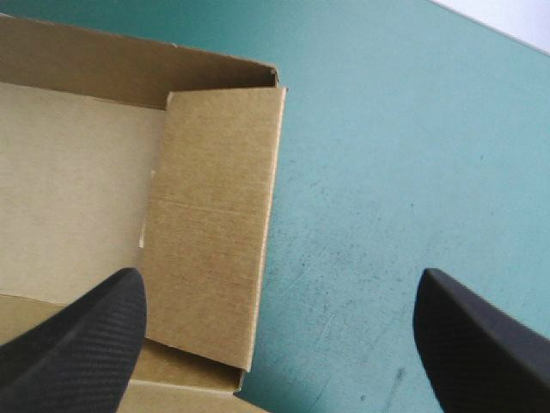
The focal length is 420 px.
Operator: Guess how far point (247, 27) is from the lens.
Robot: That's 432 mm.
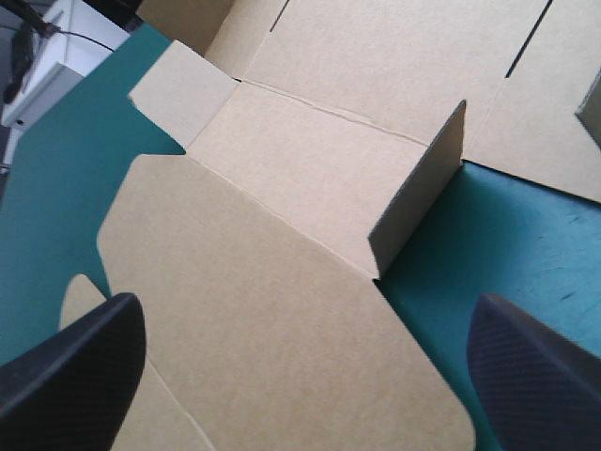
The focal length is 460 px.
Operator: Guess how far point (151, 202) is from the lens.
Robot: That's 512 mm.
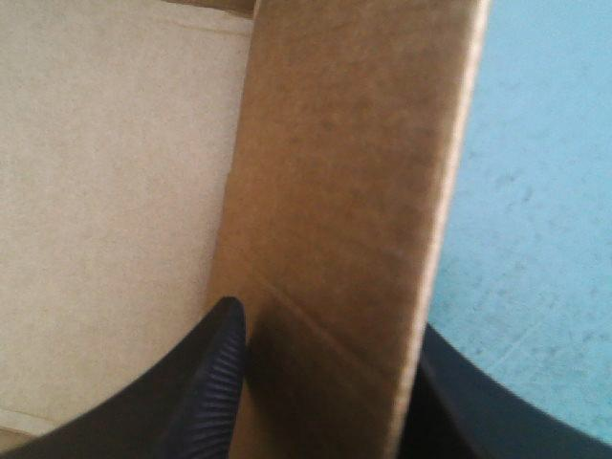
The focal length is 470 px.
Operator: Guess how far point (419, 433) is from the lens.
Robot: That's 86 mm.
